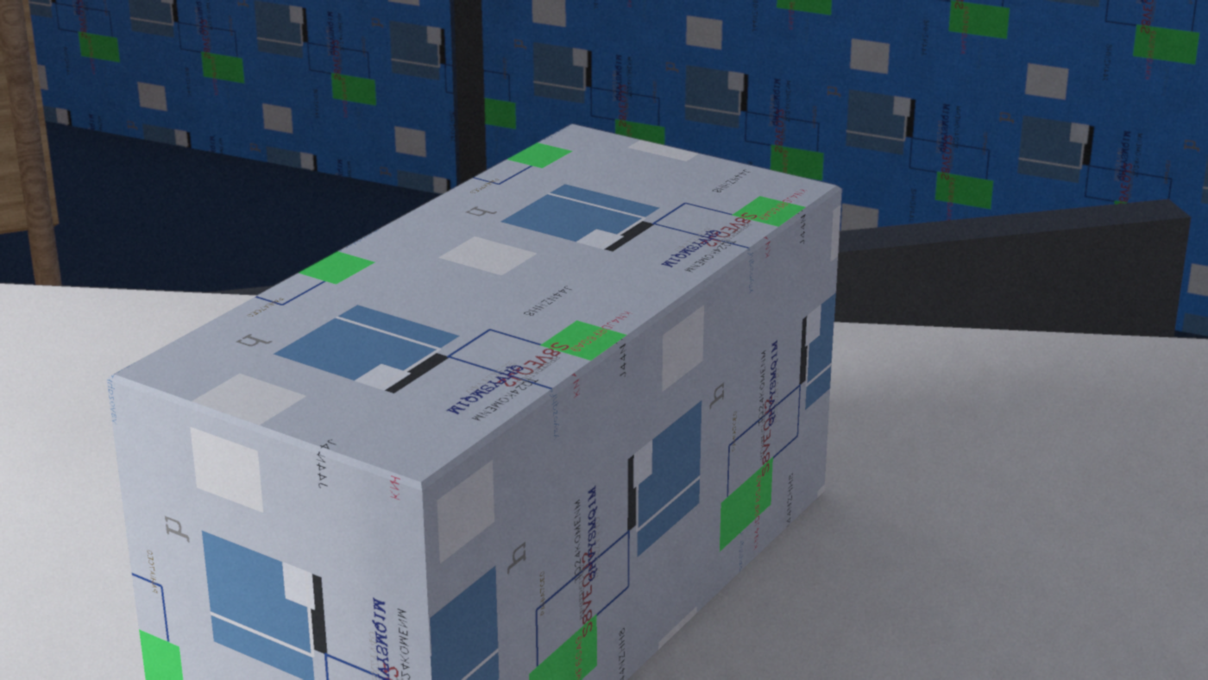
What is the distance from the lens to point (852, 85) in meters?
3.254

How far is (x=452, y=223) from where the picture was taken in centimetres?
36.9

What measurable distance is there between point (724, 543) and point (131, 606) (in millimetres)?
113

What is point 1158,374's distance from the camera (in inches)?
18.26

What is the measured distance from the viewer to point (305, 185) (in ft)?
12.249

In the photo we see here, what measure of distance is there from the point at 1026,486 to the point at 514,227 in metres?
0.128

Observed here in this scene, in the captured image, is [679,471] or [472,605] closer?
[472,605]

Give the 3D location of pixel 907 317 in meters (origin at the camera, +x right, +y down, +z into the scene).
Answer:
(0.126, -0.009, 0.828)

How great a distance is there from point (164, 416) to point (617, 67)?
3.152m

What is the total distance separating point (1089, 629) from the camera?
37.3 cm

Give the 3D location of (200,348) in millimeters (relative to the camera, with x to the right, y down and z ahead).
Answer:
(-65, 1, 324)

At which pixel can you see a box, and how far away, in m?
(489, 427), 0.301 m

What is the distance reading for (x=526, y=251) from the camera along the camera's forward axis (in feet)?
1.172

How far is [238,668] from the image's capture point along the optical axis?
32.7cm

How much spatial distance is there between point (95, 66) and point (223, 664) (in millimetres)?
3755

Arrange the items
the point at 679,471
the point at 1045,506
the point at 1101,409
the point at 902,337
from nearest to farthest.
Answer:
the point at 679,471 → the point at 1045,506 → the point at 1101,409 → the point at 902,337

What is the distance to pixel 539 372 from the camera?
0.316 meters

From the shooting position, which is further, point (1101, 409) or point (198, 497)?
point (1101, 409)
